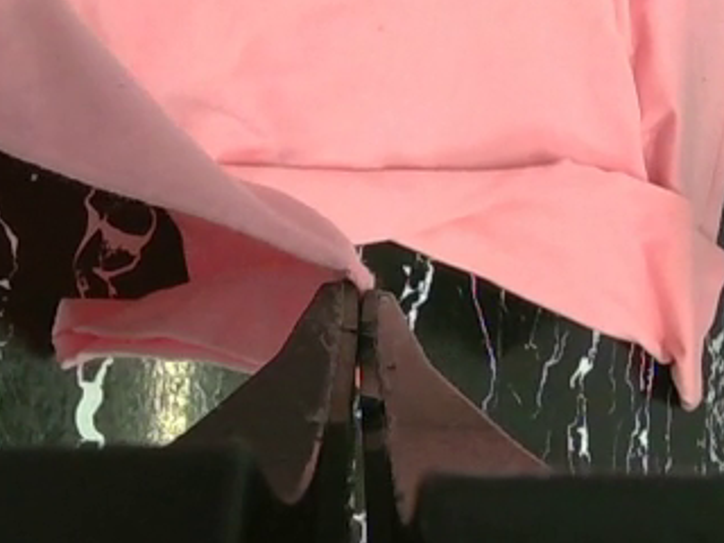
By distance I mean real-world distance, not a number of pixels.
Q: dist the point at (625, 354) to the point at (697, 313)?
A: Roughly 64 millimeters.
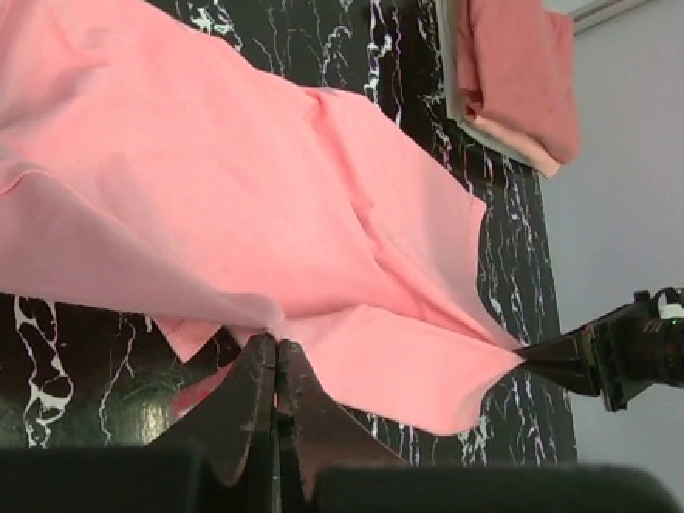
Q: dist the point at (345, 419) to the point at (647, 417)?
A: Roughly 873 millimeters.
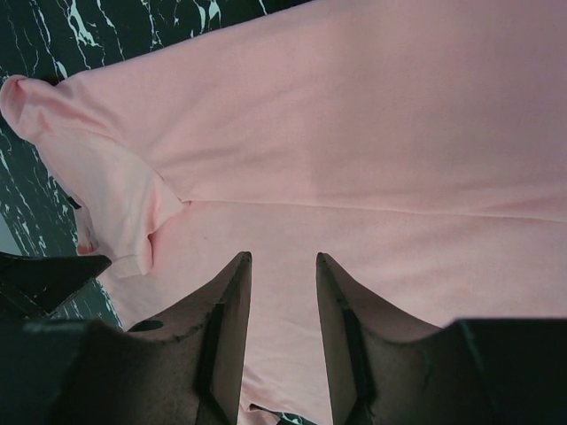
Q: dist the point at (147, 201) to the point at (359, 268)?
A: Roughly 203 millimeters.
